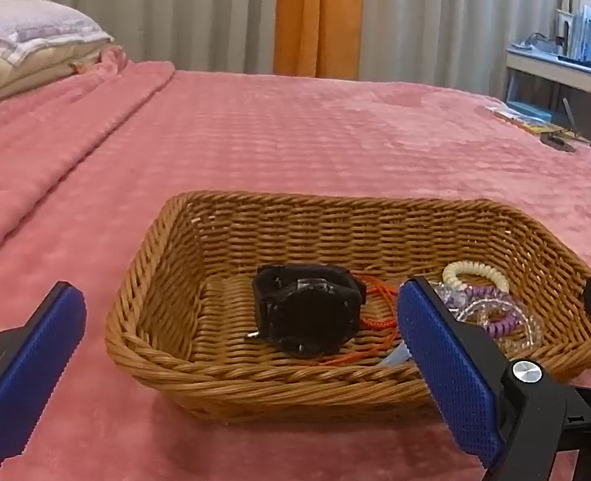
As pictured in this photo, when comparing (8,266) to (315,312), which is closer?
(315,312)

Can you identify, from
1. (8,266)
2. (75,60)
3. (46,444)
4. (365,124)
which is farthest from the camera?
(75,60)

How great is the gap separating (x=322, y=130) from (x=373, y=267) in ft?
1.48

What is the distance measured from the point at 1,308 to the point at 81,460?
0.448ft

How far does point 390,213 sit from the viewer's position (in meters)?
0.33

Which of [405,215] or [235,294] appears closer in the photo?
[235,294]

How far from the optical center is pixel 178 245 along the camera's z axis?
266 mm

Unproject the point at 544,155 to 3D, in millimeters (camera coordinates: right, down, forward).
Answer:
(501, -145, 732)

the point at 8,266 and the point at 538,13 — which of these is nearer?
the point at 8,266

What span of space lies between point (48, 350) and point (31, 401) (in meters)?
0.01

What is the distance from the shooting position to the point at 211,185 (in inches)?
18.31

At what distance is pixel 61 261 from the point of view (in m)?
0.30

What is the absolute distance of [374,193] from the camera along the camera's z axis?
1.569ft

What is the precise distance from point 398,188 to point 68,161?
15.72 inches

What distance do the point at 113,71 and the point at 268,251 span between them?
1012 mm

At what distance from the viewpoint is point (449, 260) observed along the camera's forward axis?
13.21 inches

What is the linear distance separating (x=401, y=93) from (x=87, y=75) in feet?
2.91

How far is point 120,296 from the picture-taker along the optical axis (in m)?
0.19

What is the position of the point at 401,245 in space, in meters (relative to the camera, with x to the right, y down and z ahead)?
(0.083, 0.005, 0.328)

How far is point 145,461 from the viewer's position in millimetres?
173

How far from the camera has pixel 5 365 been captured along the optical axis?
7.1cm

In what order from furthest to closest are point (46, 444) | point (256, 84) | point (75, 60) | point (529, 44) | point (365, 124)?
point (529, 44), point (256, 84), point (75, 60), point (365, 124), point (46, 444)

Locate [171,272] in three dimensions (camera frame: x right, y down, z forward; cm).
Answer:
(-7.2, 2.0, 24.3)
